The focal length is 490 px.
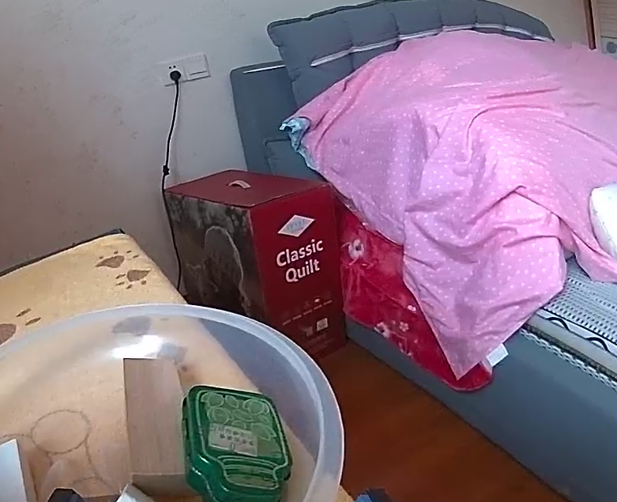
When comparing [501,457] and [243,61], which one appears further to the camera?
[243,61]

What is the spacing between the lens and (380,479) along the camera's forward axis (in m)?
1.01

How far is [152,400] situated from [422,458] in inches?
39.09

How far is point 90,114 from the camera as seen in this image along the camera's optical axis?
4.774 feet

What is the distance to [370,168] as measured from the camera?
1284 millimetres

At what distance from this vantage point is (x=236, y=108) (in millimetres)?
1720

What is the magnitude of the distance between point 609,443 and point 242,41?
1.65 meters

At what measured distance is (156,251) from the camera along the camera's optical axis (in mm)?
1662

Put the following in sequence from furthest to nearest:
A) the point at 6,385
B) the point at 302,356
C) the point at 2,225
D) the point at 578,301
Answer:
the point at 2,225 → the point at 578,301 → the point at 6,385 → the point at 302,356

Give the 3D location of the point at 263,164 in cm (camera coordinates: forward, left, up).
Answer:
(171.0, 15.0, 30.7)

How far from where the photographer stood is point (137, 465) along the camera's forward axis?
176mm

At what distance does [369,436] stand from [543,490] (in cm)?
45.9

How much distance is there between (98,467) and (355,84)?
1.53 meters

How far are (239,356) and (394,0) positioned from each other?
191.1 centimetres

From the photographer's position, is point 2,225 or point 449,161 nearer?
point 449,161

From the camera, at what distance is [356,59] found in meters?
1.66

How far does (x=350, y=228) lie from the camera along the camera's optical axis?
1.43m

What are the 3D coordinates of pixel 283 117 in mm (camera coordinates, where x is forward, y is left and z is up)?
(1676, 74, 472)

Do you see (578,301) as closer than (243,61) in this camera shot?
Yes

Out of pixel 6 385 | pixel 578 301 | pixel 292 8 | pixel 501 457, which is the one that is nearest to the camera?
pixel 6 385

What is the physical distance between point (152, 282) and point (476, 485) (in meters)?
0.91

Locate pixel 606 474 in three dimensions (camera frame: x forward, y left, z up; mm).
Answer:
(786, -633, -397)

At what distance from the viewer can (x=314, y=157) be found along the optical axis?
4.885ft
